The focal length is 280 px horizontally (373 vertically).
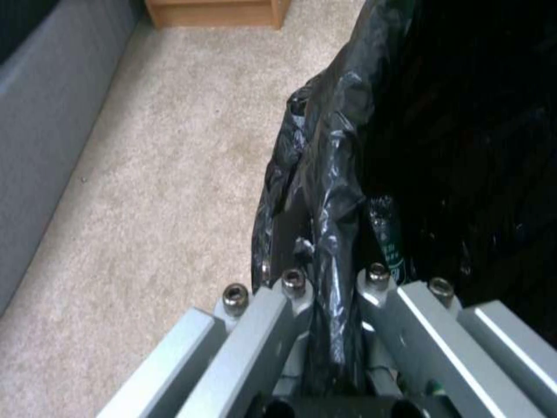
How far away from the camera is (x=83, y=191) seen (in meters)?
0.591

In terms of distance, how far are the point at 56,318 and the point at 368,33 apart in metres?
0.575

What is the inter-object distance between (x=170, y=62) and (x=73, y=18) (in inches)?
8.48

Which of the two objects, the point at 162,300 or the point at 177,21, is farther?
the point at 177,21

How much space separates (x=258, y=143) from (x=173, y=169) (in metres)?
0.178

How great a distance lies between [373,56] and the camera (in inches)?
4.23

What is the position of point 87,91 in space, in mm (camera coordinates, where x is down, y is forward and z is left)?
(-218, 654, 449)

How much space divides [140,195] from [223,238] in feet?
0.676

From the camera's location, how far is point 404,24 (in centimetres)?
10.9

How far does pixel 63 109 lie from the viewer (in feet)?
1.919

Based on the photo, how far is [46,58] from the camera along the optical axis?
54.2cm

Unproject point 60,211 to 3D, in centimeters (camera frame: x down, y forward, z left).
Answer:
(-0.6, 57.8, 45.4)

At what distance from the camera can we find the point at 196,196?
1.741ft

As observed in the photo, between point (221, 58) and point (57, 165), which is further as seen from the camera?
point (221, 58)

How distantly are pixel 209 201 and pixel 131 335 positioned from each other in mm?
206

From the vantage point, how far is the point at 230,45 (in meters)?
0.733

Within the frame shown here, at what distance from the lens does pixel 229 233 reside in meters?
0.480

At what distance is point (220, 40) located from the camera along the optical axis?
2.469 ft

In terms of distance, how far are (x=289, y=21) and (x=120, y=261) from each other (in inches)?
23.26

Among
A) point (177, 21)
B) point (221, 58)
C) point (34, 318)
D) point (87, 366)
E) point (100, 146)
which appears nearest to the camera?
point (87, 366)

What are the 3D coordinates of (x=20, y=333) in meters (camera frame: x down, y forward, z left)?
(0.148, 0.467, 0.433)

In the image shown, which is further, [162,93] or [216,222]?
[162,93]

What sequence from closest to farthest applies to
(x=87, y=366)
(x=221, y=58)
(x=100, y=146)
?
1. (x=87, y=366)
2. (x=100, y=146)
3. (x=221, y=58)
